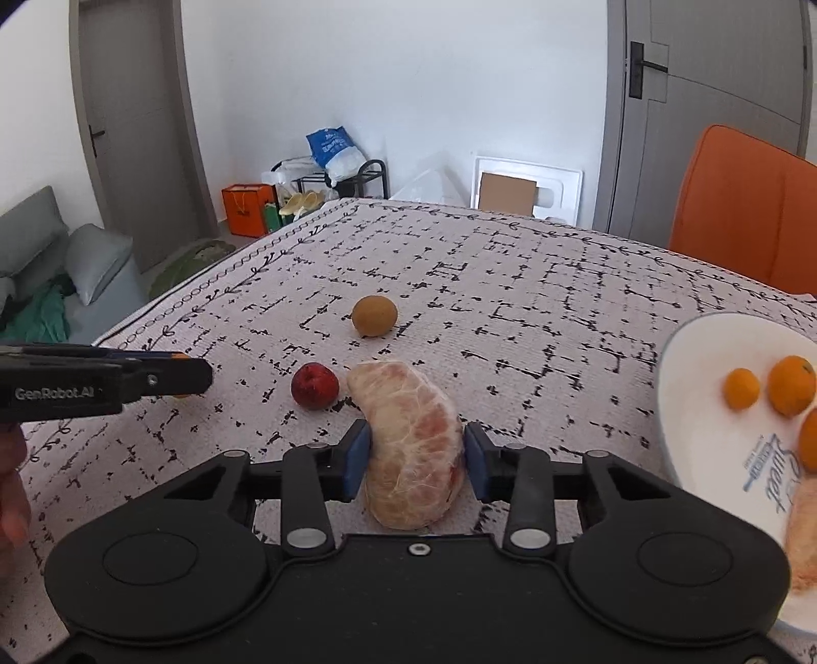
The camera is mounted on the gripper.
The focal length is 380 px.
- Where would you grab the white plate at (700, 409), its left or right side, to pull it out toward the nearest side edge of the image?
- right
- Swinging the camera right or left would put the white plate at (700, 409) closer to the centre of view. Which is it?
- right
